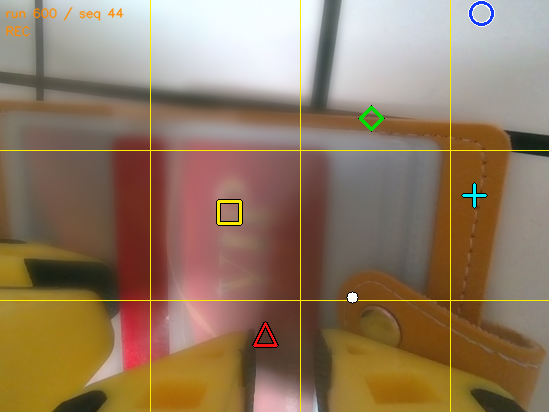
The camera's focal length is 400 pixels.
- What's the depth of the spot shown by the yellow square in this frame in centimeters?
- 9.0 cm
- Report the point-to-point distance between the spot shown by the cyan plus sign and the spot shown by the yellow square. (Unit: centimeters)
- 5.1 cm
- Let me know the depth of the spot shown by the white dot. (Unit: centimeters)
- 8.3 cm
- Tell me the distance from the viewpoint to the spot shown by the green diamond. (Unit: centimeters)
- 8.1 cm
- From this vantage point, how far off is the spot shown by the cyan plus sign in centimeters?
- 7.3 cm
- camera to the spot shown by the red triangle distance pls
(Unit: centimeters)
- 9.4 cm
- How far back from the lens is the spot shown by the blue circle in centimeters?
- 7.5 cm
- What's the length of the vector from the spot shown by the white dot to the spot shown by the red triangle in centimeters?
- 2.4 cm
